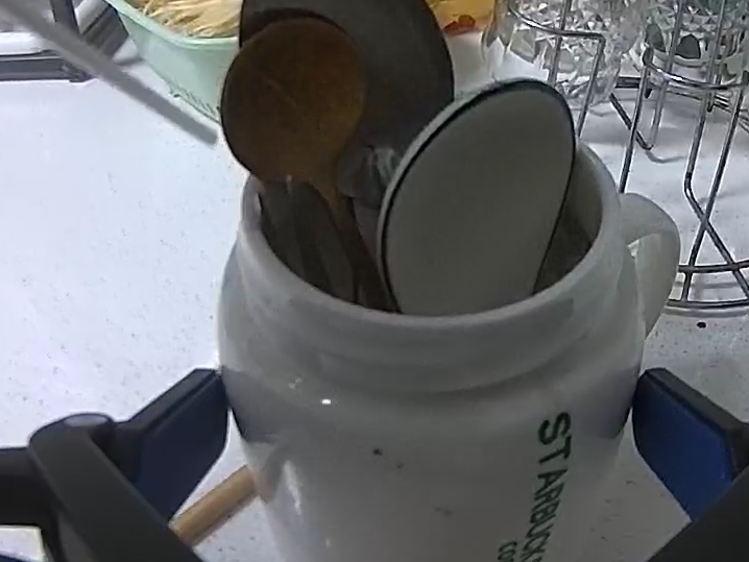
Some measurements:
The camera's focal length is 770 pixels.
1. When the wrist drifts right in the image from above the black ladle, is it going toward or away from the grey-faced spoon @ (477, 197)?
toward
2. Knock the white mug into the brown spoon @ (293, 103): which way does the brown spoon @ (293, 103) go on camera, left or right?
left
